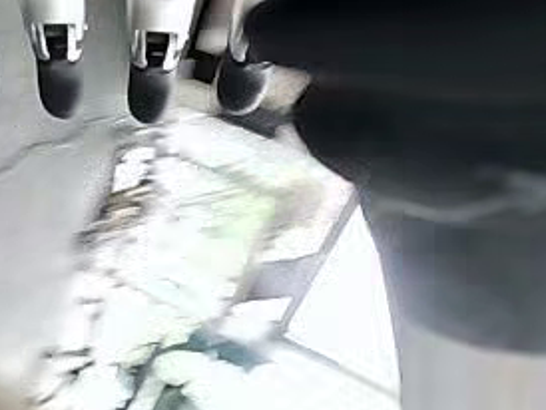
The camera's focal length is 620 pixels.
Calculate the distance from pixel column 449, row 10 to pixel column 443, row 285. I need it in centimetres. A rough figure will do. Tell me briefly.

Close to 3 cm.

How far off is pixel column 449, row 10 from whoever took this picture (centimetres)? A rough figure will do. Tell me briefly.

Close to 6 cm.

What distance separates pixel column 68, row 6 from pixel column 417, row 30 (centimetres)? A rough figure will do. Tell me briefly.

Looks like 12 cm.

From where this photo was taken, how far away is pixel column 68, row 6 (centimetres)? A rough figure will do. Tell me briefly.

15 cm or so.

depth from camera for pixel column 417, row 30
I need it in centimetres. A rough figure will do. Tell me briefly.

Depth: 6 cm.

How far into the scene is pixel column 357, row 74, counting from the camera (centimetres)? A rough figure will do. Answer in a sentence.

It's roughly 6 cm from the lens.

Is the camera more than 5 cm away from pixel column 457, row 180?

Yes

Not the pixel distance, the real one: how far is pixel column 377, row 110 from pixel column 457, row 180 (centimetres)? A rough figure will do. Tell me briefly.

Roughly 1 cm in a straight line.

